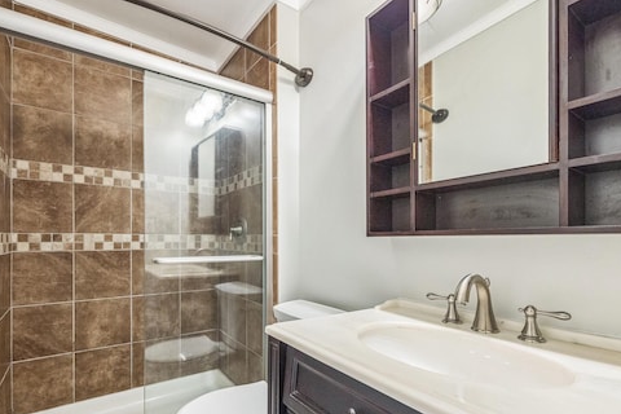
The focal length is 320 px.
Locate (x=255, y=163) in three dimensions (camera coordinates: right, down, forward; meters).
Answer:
(-0.31, -0.24, 1.83)

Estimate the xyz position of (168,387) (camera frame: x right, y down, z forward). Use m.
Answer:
(-0.72, 0.92, 1.52)

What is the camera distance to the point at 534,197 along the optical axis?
88cm

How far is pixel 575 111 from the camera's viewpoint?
0.77 m

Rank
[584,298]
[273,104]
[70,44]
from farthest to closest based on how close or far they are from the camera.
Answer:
[273,104] → [70,44] → [584,298]

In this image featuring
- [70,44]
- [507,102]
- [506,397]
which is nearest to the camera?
[506,397]

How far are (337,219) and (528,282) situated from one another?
798 mm

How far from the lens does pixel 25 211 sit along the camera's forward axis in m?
1.72

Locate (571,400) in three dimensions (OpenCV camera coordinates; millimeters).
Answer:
(402, 300, 474)

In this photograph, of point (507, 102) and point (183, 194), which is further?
point (183, 194)

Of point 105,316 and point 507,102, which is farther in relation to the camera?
point 105,316

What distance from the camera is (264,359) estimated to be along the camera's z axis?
5.47 feet

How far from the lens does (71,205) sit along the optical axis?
1853 mm

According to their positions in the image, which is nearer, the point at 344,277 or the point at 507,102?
the point at 507,102

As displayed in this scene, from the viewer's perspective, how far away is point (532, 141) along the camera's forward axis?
0.86 meters

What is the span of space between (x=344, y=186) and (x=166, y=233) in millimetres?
1005

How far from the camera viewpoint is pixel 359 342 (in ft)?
2.46

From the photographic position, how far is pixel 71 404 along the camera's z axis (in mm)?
1705

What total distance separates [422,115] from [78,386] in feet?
7.51

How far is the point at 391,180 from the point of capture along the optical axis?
1.25 metres

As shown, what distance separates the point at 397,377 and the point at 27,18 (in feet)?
5.19

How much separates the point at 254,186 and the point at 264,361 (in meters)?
0.97

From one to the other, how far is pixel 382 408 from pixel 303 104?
5.05 ft
